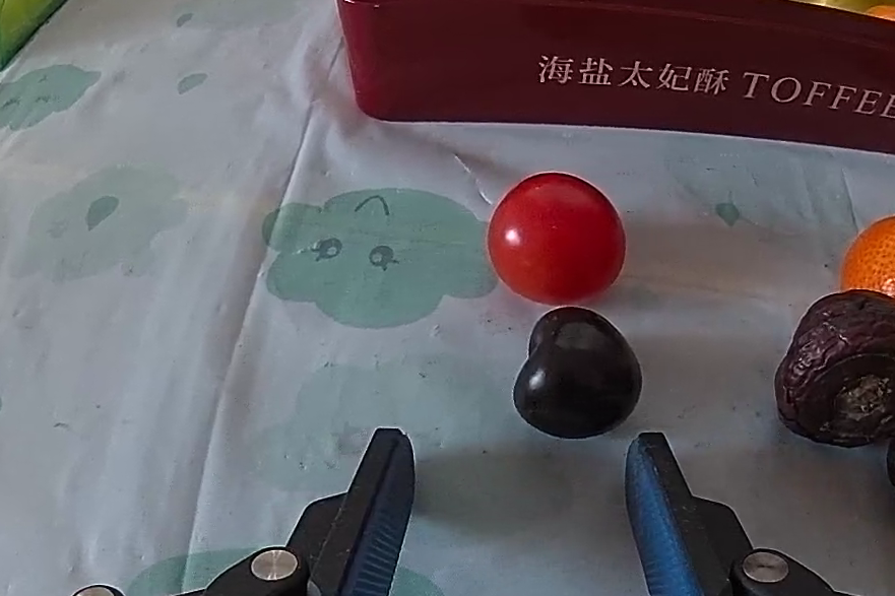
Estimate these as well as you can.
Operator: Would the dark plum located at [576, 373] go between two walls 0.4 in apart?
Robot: no
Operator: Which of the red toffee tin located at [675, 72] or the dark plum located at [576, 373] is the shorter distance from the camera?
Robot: the dark plum
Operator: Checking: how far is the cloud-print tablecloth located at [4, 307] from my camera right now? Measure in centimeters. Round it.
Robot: 14 cm
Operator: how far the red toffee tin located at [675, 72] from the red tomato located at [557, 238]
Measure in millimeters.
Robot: 73 mm
